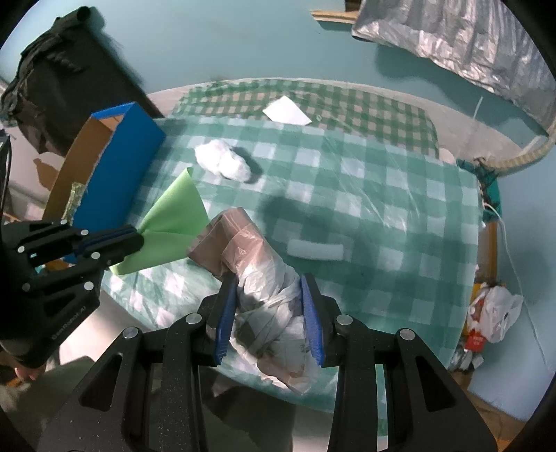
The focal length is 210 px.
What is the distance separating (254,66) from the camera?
730 mm

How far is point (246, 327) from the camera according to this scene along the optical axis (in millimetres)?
101

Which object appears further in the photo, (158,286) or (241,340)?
(158,286)

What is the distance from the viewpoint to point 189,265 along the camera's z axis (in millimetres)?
297

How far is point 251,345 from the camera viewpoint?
100 millimetres

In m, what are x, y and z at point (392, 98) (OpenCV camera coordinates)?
(0.503, -0.517, 0.660)

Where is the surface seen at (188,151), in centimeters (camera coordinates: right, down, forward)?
(-15.1, -13.8, 36.4)

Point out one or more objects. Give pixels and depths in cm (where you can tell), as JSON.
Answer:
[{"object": "white plastic wad", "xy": [224, 161], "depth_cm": 28.9}, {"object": "silver sheet", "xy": [451, 41]}, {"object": "white paper", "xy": [287, 111], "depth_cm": 74.7}, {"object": "white foam strip", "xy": [315, 251], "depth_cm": 25.7}, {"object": "blue cardboard box", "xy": [118, 163], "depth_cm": 30.3}]

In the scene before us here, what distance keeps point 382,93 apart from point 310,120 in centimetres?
34.7

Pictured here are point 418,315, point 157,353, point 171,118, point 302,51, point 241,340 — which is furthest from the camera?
point 302,51

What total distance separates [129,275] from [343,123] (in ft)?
2.633

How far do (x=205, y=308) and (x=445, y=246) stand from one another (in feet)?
1.015

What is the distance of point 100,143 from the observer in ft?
1.354

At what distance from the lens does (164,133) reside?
0.389m

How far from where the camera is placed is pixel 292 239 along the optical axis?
0.909ft

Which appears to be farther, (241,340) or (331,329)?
(241,340)

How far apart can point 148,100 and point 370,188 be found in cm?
137.5

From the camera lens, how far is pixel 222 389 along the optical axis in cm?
23.1
